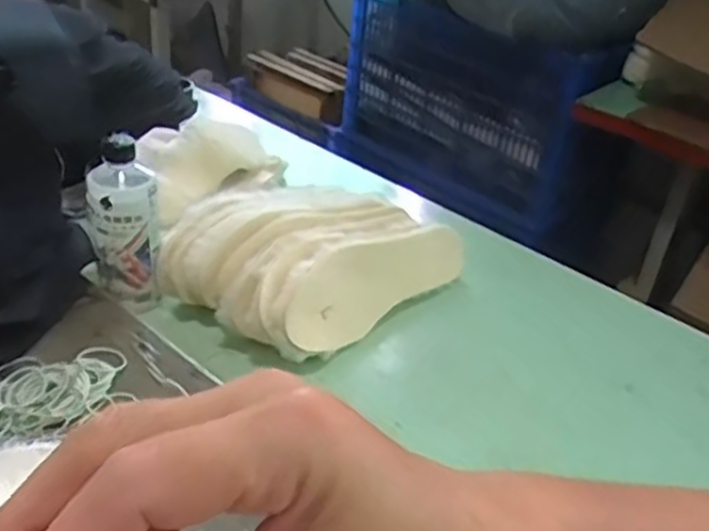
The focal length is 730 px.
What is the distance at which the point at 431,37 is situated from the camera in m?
1.647

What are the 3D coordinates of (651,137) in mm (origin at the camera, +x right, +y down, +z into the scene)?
(540, -233, 1332)

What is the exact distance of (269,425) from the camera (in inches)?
6.79

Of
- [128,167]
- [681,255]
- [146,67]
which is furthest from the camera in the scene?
[681,255]

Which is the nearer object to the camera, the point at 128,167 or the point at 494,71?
the point at 128,167

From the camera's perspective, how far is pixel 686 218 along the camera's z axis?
1.459 meters

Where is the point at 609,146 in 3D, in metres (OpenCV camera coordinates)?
(0.524, -0.245, 1.502)

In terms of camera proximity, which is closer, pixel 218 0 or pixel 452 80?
pixel 452 80

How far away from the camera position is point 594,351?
0.807m

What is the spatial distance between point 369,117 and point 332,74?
0.189 m

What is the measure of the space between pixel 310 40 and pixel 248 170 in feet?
5.359

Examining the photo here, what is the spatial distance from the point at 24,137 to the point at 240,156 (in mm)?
282

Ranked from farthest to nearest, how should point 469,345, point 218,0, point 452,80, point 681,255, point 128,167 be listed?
point 218,0 > point 452,80 > point 681,255 > point 469,345 > point 128,167

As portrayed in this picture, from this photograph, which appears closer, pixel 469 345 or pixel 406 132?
pixel 469 345

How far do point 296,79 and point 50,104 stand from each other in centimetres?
122.3

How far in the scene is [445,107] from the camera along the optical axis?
5.628 ft

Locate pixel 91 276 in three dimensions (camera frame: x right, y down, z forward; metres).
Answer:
(-0.273, 0.011, 0.763)

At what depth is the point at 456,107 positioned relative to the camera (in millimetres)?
1691

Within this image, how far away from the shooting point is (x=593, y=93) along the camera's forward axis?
143.7 cm

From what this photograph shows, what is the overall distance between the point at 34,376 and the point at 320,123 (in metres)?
1.498

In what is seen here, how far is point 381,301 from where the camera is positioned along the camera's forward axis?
80.7 cm

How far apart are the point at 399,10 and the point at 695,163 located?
0.751 m

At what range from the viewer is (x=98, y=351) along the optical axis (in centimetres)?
64.6
